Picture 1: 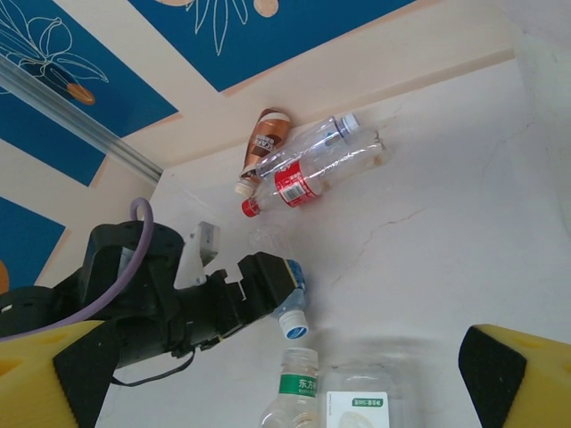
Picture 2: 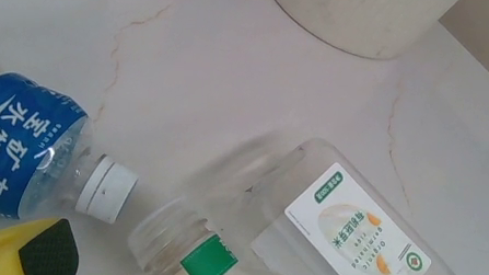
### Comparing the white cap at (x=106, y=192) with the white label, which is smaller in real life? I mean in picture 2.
The white cap

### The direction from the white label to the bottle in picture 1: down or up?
Up

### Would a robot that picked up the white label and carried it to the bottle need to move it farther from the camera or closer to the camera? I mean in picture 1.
Farther

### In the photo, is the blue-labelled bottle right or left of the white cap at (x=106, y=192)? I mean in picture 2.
Left

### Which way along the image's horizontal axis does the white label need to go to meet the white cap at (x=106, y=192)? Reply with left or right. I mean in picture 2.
Left

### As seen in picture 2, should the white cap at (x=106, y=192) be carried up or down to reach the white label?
Down

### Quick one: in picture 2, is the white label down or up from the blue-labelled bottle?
Down

